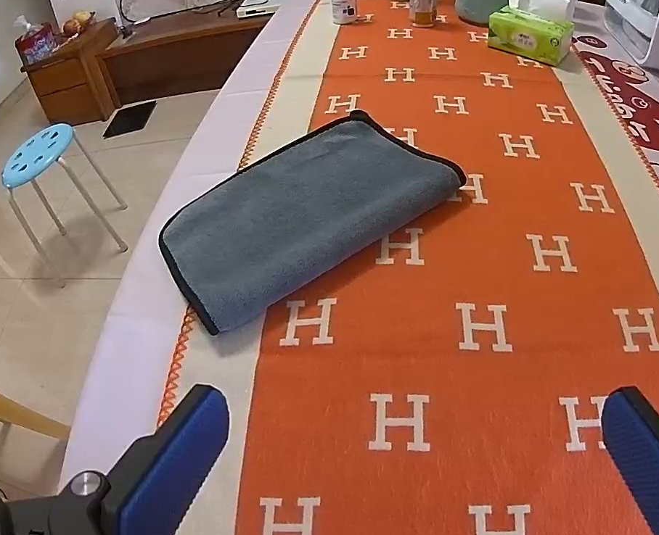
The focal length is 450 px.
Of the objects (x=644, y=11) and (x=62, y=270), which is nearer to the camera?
(x=644, y=11)

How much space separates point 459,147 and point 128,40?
2266mm

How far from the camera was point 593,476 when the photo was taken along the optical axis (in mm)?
261

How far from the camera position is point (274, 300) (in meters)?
0.390

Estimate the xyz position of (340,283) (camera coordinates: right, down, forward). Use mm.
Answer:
(10, 14, 404)

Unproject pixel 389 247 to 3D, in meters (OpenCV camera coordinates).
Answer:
(0.057, -0.019, 0.423)

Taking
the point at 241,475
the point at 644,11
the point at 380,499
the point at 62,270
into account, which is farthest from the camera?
the point at 62,270

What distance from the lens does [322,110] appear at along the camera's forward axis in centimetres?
58.9

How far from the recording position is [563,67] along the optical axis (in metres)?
0.627

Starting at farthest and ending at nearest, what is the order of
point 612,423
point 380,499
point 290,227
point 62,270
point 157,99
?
point 157,99, point 62,270, point 290,227, point 380,499, point 612,423

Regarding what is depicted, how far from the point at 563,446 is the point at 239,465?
244 millimetres

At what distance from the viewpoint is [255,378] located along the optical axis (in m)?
0.356

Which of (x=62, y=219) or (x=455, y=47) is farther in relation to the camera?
(x=62, y=219)

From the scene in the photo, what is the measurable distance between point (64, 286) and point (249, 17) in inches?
56.88

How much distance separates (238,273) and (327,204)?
0.385 ft

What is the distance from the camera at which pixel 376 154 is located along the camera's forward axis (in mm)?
492

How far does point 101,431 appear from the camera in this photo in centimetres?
34.0

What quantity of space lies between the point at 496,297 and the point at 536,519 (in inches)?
7.63

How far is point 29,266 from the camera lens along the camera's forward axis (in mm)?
1603

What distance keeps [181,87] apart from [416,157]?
2.118 metres

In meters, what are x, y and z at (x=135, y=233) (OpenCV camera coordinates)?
(-0.750, -0.124, 1.599)

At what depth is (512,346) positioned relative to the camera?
0.340 m

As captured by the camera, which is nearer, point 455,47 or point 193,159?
point 193,159
